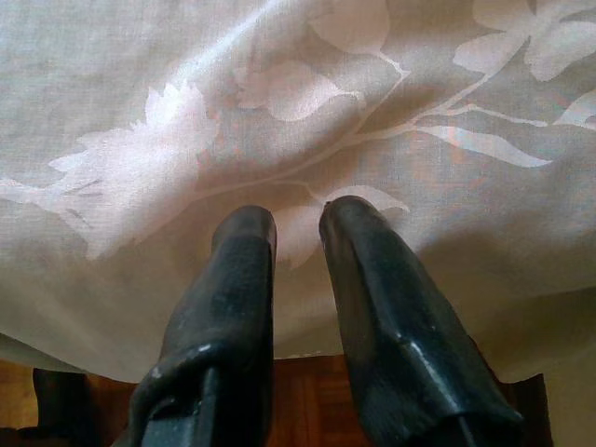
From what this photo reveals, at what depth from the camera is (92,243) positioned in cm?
13.1

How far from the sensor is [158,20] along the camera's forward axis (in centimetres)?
12.5

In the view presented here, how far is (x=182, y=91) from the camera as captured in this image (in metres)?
0.127

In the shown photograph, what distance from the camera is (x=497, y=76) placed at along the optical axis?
0.415 feet

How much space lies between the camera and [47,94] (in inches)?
5.16

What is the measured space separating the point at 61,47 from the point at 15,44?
0.015 m

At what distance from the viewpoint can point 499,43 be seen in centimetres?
12.7

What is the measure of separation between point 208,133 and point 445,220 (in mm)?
91

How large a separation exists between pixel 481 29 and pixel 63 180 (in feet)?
0.505

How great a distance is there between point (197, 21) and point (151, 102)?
32 mm

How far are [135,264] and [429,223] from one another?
4.34 inches

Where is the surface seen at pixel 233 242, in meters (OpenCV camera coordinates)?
(-0.012, 0.005, 0.073)

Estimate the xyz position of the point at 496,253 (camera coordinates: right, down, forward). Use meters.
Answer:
(0.078, 0.014, 0.146)

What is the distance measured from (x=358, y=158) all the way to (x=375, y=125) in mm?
14

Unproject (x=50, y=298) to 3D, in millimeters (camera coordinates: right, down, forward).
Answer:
(-97, 31, 147)

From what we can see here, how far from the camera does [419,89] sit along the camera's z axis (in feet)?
0.410

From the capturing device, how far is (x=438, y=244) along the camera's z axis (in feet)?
0.463

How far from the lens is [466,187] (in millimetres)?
139
